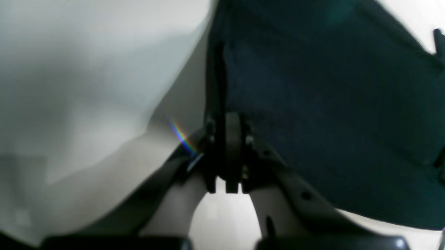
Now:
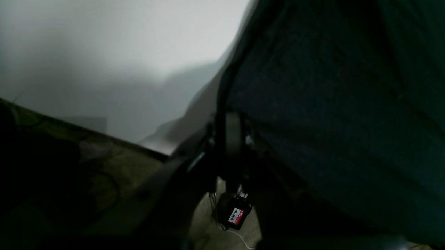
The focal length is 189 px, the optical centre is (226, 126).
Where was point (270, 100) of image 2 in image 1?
hidden
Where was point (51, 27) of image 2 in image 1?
out of view
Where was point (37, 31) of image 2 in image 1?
out of view
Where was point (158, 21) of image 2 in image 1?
[84, 150]
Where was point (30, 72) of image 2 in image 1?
out of view
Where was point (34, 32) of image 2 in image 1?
out of view
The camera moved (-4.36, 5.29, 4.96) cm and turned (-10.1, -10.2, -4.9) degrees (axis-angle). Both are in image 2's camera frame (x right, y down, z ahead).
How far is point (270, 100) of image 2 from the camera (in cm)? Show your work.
Match in image 1: hidden, so can't triangulate
Depth ≈ 13.7 cm
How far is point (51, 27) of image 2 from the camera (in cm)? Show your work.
Match in image 1: out of view, so can't triangulate
Depth ≈ 12.4 cm
